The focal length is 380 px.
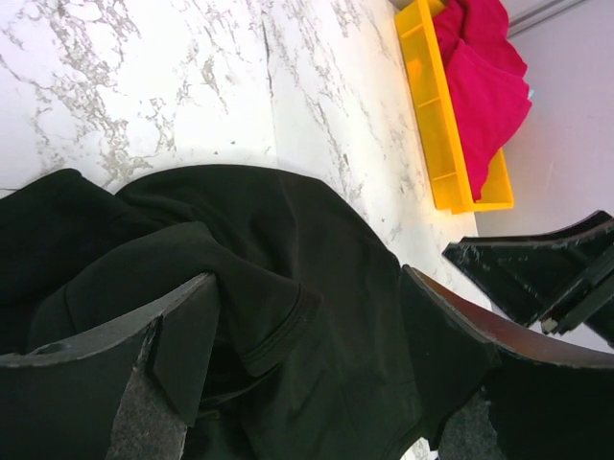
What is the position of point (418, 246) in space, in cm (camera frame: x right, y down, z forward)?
(15.5, 2.2, 54.7)

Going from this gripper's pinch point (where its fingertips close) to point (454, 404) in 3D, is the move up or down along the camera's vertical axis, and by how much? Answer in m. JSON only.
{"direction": "down", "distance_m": 0.025}

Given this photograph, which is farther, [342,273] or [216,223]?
[342,273]

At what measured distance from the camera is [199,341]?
121 millimetres

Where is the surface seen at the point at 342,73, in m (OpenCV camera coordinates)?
(0.040, -0.206, 0.487)

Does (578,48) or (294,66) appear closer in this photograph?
(294,66)

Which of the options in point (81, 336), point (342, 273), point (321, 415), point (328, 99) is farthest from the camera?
point (328, 99)

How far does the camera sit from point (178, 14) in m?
0.32

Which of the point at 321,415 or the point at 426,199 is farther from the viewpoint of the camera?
the point at 426,199

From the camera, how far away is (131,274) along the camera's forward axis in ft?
0.58

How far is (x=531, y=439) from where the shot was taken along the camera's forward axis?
0.210ft

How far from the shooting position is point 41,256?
0.663ft

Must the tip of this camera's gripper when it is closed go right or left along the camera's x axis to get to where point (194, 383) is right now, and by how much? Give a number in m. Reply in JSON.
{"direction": "left", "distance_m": 0.035}

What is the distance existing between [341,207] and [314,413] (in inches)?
8.07

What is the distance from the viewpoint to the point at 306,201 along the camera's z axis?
370 mm

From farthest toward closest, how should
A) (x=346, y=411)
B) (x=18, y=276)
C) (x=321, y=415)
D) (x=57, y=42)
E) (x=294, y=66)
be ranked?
(x=294, y=66) → (x=346, y=411) → (x=321, y=415) → (x=57, y=42) → (x=18, y=276)

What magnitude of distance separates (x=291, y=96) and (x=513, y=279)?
28.0 centimetres

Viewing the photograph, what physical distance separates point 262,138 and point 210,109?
0.06m

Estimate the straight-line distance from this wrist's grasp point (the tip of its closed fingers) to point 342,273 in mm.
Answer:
237

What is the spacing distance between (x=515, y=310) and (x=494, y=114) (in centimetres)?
49.0

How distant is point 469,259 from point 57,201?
27.5cm

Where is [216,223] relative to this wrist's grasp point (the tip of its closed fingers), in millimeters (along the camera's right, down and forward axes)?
(-70, -24, 132)

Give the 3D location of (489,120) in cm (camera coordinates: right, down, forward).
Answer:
(30.8, -19.3, 64.8)

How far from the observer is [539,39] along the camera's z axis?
0.73 metres

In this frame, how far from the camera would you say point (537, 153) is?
2.392 ft

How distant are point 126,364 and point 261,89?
13.38 inches

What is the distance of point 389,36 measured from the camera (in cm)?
61.1
